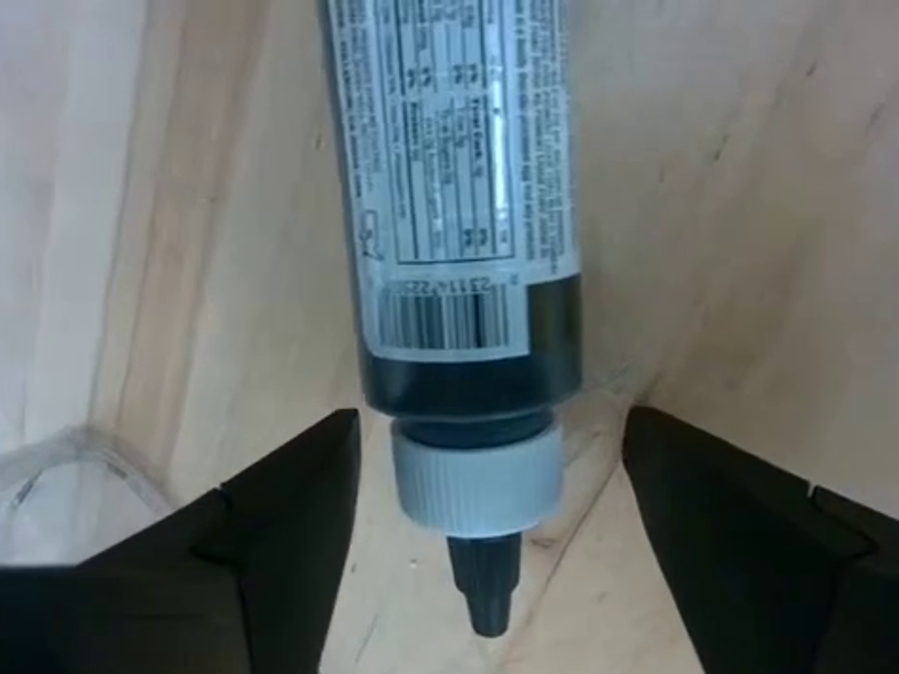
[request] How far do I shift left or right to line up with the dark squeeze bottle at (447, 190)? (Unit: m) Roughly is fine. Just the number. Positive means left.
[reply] +0.01
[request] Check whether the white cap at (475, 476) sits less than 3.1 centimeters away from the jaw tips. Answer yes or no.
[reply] yes
